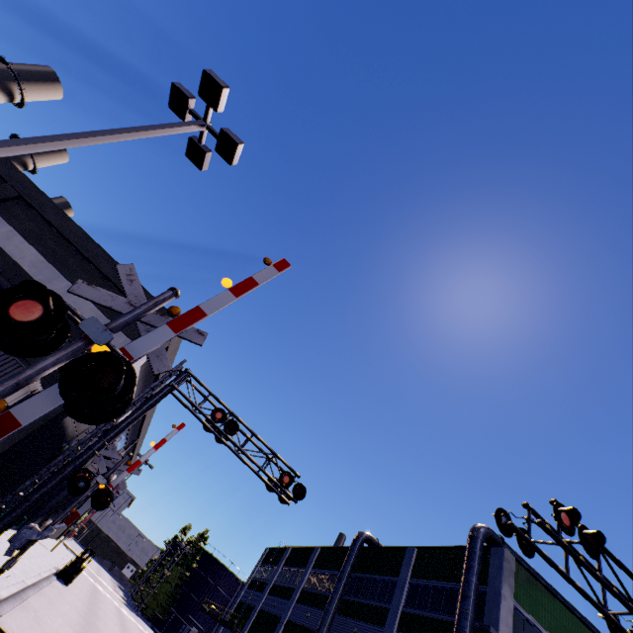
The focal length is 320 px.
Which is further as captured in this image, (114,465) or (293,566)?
(293,566)

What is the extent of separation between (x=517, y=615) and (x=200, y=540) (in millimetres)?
59348

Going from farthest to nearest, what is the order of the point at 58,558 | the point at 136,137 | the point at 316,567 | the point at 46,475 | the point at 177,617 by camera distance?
the point at 177,617 → the point at 316,567 → the point at 58,558 → the point at 46,475 → the point at 136,137

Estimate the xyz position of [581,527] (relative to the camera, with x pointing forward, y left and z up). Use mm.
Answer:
(7723, -6456, -5152)

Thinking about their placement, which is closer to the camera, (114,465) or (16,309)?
(16,309)

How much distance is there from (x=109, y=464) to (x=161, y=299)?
12.5 meters

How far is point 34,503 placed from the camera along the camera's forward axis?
34.2ft

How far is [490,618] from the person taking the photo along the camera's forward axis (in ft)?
57.6

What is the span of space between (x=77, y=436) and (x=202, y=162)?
670 inches

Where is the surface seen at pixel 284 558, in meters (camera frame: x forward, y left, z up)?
(41.62, 4.23, -31.80)

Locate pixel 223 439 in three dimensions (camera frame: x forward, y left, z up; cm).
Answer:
(1472, 435, -573)

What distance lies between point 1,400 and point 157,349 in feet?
5.54

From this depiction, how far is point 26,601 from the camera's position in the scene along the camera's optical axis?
43.7 ft

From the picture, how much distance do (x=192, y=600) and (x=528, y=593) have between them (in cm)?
6000

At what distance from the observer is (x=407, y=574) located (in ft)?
79.3

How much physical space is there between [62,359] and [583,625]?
1251 inches

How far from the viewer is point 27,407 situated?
348 cm

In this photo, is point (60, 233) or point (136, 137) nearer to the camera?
point (136, 137)

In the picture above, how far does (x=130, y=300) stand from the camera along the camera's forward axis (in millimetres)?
4812

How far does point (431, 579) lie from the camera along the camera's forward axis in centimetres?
2248

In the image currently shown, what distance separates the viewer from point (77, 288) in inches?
178

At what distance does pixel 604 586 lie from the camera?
7633mm

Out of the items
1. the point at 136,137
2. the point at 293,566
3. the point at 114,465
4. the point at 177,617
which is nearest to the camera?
the point at 136,137
